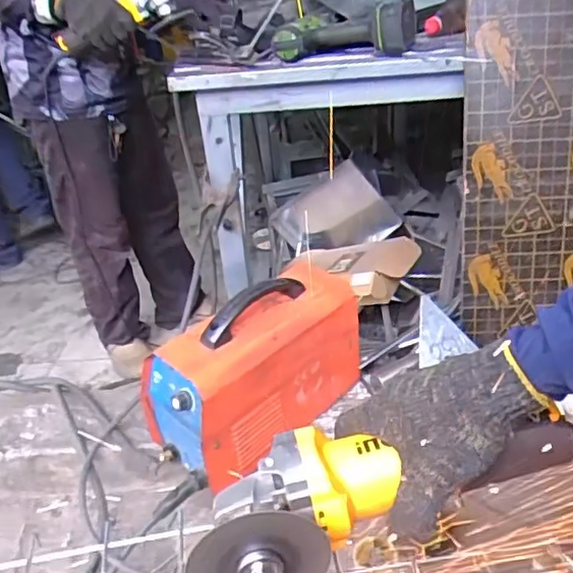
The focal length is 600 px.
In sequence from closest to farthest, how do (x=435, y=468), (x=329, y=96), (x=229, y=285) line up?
(x=435, y=468) < (x=329, y=96) < (x=229, y=285)

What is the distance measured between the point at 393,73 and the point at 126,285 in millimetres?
943

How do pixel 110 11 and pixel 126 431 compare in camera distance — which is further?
pixel 110 11

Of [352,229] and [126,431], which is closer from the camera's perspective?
[126,431]

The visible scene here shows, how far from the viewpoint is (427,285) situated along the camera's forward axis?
1.874 meters

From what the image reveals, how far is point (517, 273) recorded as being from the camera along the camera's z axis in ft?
3.590

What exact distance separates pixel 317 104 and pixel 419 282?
93.2 cm

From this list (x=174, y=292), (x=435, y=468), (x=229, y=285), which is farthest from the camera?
(x=174, y=292)

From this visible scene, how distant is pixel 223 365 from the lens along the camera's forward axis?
80.2cm

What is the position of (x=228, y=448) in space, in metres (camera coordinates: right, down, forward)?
(-0.080, 0.223, 0.833)

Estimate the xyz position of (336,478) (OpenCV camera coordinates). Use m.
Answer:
(0.034, 0.130, 0.407)

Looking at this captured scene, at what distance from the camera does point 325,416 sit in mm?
984

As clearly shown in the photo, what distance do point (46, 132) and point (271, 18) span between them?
594 millimetres

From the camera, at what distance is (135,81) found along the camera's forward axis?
146.3cm

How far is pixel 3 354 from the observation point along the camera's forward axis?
186.3 cm

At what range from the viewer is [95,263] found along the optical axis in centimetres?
156.3

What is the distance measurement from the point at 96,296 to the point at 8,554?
0.802 meters

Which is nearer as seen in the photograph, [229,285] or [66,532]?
[66,532]

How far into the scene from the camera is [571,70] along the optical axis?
0.981 metres

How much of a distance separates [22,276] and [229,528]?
7.006 ft

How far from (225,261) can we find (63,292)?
1143 millimetres

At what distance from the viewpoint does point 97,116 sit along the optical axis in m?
1.346

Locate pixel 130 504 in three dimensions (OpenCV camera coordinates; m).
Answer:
(-0.255, 0.357, 0.999)
